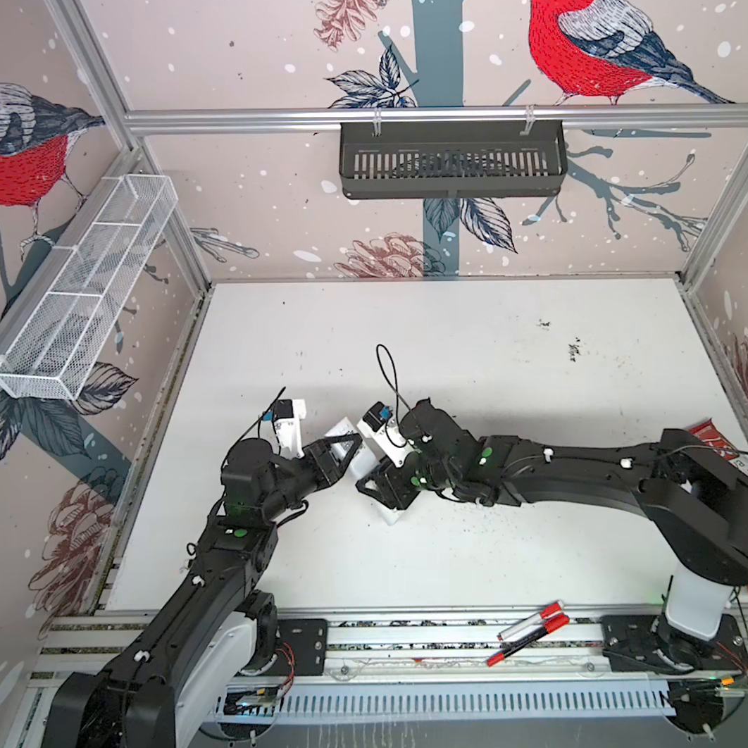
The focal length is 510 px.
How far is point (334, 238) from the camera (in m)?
1.219
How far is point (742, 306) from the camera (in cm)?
109.8
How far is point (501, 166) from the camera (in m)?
1.095
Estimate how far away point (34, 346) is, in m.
0.708
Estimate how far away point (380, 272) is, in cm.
128.6
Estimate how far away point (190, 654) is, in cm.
49.4
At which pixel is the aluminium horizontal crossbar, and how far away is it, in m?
(125, 116), 0.948 m
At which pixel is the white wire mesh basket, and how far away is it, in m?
(65, 332), 0.749 m
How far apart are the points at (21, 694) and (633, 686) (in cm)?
86.3
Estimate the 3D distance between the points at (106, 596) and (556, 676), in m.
0.704
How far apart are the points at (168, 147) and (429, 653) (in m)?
1.044
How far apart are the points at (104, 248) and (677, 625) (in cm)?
101.6
